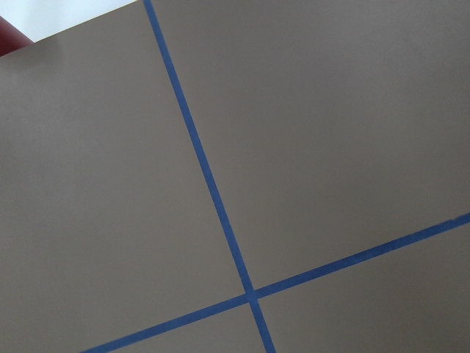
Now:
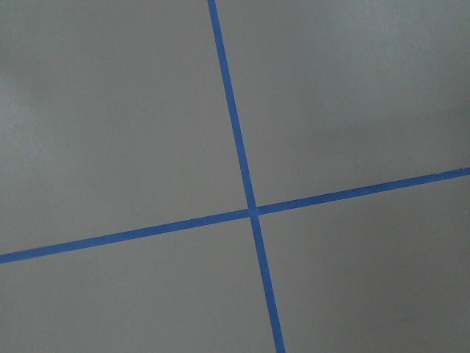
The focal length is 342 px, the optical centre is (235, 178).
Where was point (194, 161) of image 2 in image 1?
[181, 251]
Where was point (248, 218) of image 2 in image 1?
[247, 304]
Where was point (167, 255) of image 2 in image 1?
out of view
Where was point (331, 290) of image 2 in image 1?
out of view
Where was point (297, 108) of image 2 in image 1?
[281, 173]
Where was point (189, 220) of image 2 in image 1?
[187, 316]
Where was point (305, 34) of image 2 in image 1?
[277, 88]
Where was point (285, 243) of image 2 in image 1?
[291, 326]
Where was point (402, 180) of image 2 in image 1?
[412, 234]
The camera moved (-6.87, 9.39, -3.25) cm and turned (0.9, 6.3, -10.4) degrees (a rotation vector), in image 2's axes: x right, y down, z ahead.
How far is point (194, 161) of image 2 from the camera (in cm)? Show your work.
In image 1: (181, 251)
Lens distortion: small
Without the rotation = (181, 251) rotated by (-0.9, -6.3, 10.4) degrees = (128, 244)
Parallax in y = 244 - 161 = 83 px
Pixels from centre = 244 - 178 = 66 px
Depth = (focal length × move down - pixels from centre × move ahead) / parallax = (342 × 9.39 - 66 × (-3.25)) / 83 = (3211.38 - (-214.5)) / 83 = 3425.88 / 83 = 41.3 cm
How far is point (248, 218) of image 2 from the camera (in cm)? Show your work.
In image 1: (247, 304)
Lens distortion: small
Without the rotation = (247, 304) rotated by (-0.9, -6.3, 10.4) degrees = (186, 308)
Parallax in y = 308 - 218 = 90 px
Pixels from centre = 308 - 178 = 130 px
Depth = (focal length × move down - pixels from centre × move ahead) / parallax = (342 × 9.39 - 130 × (-3.25)) / 90 = (3211.38 - (-422.5)) / 90 = 3633.88 / 90 = 40.4 cm
